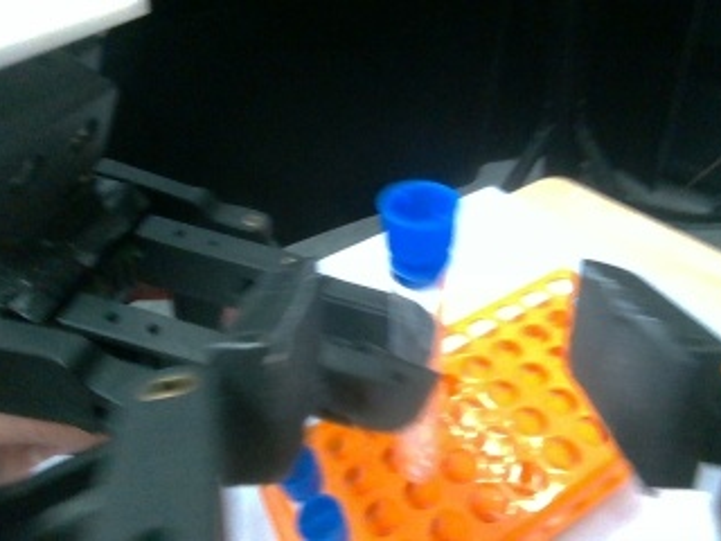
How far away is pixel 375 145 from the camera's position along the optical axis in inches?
49.02

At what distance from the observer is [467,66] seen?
1.279 m

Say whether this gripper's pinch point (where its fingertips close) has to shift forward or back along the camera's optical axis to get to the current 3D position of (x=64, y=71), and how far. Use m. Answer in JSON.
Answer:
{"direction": "forward", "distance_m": 0.021}

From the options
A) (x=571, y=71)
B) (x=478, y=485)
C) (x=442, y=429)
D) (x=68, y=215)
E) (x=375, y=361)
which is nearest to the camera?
(x=375, y=361)

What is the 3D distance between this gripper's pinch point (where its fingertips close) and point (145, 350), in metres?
0.069

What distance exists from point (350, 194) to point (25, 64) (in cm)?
116.4

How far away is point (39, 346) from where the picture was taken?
4.37 inches

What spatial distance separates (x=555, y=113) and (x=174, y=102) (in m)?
1.042

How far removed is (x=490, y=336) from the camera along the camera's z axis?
0.301 m

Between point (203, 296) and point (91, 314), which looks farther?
point (203, 296)

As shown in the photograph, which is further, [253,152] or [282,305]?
[253,152]

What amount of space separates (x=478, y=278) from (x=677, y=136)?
47.99 inches

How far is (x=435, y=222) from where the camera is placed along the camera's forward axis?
0.319 feet

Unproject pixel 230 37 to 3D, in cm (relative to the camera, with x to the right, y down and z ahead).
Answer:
(-24.4, -44.5, 94.9)

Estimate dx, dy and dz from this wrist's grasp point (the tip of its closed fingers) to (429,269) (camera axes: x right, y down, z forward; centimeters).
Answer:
(-0.3, -0.7, -0.8)

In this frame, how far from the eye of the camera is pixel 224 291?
0.156 meters

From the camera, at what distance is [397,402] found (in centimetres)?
12.2

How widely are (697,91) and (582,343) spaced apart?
4.784 feet

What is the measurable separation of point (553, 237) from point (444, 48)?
93.7 centimetres

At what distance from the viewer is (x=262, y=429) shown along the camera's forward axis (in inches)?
3.00

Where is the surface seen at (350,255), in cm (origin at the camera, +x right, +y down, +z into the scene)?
(-0.9, -1.4, 47.4)

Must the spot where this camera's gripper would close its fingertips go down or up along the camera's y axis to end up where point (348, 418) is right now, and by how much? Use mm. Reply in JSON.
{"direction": "down", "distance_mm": 32}

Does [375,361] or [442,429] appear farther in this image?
[442,429]

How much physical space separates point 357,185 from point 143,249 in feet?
3.773

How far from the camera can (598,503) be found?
0.795 ft

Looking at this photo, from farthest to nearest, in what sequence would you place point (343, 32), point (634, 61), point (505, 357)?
point (634, 61)
point (343, 32)
point (505, 357)

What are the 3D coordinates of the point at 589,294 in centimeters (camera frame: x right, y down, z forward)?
(4.0, 0.4, 8.2)
